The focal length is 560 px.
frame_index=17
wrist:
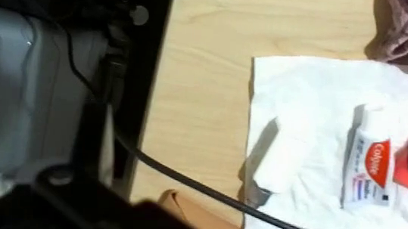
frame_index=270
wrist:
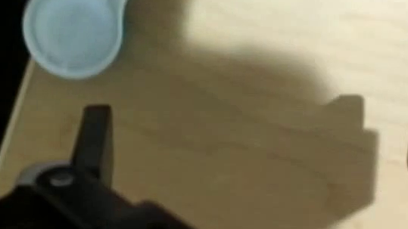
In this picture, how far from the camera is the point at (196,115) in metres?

That's 0.184 m.

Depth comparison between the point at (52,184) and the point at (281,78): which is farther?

Looks like the point at (281,78).

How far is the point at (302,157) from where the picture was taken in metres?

Estimated at 0.192 m.

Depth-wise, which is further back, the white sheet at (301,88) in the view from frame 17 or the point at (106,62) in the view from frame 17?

The more distant is the point at (106,62) in the view from frame 17.

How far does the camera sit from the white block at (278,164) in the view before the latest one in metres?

It's roughly 0.458 m from the lens.

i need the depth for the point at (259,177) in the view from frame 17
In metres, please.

Maybe 0.458 m.

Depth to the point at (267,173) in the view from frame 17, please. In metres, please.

Approximately 0.458 m.

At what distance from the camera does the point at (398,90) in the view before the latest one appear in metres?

Looks like 0.445 m.

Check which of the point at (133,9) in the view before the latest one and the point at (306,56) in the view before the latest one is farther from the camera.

The point at (133,9) in the view before the latest one is further.

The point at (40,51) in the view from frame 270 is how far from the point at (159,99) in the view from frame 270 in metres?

It's about 0.041 m.

